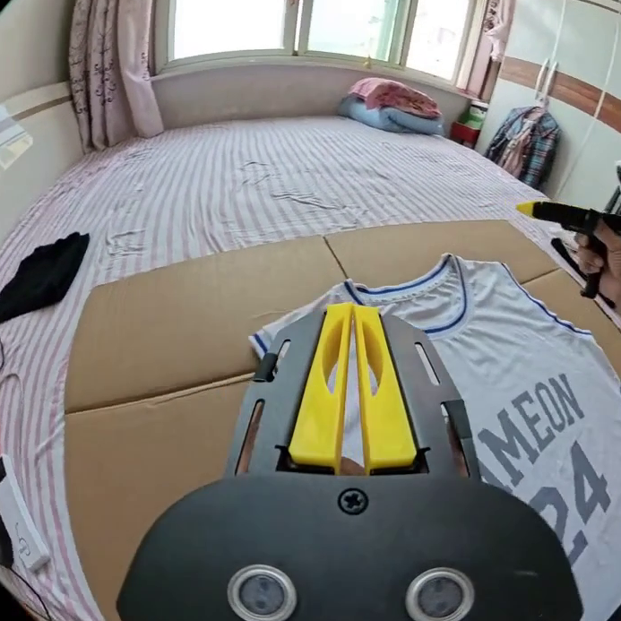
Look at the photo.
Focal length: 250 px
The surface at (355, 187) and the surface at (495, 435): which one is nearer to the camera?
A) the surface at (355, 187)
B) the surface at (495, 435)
B)
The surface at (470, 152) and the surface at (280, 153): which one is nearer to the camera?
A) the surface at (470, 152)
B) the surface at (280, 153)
B)
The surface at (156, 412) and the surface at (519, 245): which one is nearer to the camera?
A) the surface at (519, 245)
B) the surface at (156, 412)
B)
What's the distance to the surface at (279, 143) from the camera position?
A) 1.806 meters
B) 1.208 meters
B)
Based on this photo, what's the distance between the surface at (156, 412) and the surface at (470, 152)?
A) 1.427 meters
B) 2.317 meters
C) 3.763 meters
B)
